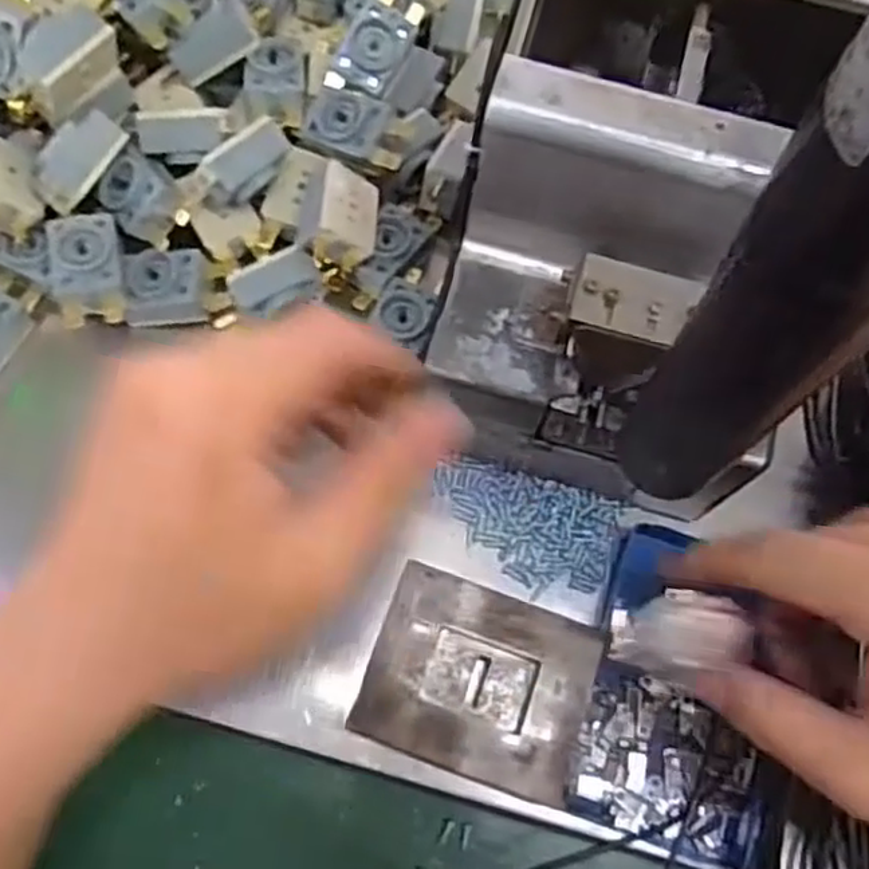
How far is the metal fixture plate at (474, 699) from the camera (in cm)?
32.9
